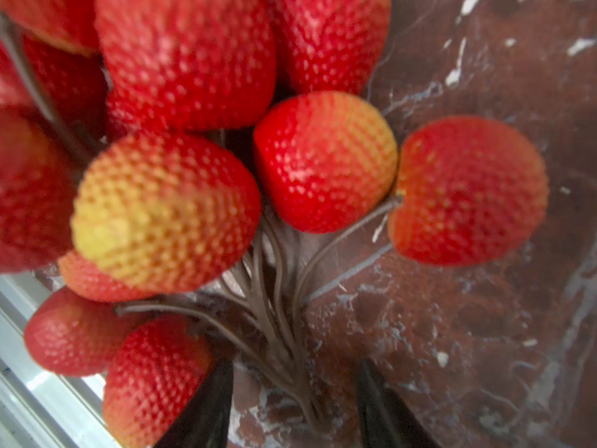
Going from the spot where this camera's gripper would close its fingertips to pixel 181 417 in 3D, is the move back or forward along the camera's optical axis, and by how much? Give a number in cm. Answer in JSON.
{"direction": "back", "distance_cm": 2.8}

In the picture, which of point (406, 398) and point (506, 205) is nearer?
point (506, 205)

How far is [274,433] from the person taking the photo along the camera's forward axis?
0.11 metres

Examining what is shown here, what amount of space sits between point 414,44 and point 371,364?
105mm

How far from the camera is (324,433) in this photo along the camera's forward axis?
0.10 m

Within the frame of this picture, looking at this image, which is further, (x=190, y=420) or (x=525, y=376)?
(x=525, y=376)

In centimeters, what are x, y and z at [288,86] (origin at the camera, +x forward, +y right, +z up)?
(7.5, -0.3, 3.8)

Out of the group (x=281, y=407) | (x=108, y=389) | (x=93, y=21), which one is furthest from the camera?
(x=281, y=407)

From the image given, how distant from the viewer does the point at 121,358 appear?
8.2cm

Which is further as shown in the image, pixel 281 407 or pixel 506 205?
pixel 281 407

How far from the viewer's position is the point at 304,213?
67mm

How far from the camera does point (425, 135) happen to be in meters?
0.06

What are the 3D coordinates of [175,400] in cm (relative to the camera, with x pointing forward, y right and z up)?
(7.9, -3.9, -5.2)

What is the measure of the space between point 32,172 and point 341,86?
7.8cm

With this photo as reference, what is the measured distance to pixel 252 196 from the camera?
0.203ft

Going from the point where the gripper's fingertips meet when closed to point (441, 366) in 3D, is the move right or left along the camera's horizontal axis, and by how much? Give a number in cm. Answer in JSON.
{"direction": "right", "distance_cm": 5.5}

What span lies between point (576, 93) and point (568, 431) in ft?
0.34

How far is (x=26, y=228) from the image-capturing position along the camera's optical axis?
2.21 inches

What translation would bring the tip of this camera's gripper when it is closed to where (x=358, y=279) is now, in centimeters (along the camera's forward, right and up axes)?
(0.3, 2.6, 3.1)

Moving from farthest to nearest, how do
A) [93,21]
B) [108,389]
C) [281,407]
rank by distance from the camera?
[281,407]
[108,389]
[93,21]

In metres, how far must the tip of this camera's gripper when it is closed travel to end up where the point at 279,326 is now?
0.01

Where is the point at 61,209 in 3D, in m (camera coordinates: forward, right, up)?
(0.061, -0.059, 0.003)

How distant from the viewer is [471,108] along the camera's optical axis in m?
0.09

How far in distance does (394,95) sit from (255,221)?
0.07 metres

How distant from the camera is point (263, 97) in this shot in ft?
0.21

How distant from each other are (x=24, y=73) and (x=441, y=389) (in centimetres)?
14.9

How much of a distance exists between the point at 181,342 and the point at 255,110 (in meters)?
0.08
